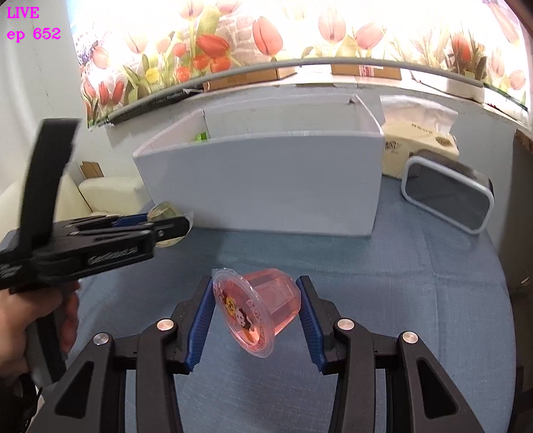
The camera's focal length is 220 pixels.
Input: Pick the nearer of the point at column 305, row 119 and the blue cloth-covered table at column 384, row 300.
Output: the blue cloth-covered table at column 384, row 300
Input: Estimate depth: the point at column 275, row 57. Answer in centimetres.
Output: 40.2 cm
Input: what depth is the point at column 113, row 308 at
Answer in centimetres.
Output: 20.3 cm
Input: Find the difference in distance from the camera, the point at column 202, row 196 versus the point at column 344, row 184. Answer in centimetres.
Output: 5.2 cm
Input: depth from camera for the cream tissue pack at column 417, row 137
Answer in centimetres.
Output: 25.8 cm
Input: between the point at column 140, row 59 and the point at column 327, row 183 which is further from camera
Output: the point at column 140, row 59
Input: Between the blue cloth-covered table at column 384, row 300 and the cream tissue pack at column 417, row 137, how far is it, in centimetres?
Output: 23.9 cm
